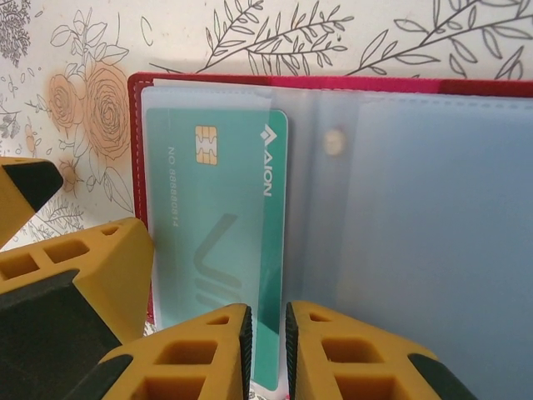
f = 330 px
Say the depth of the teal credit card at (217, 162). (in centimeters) Somewhere near 9.6 centimetres.
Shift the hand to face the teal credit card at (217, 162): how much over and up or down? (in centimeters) Move the gripper 1.5 centimetres left and 3.9 centimetres up.
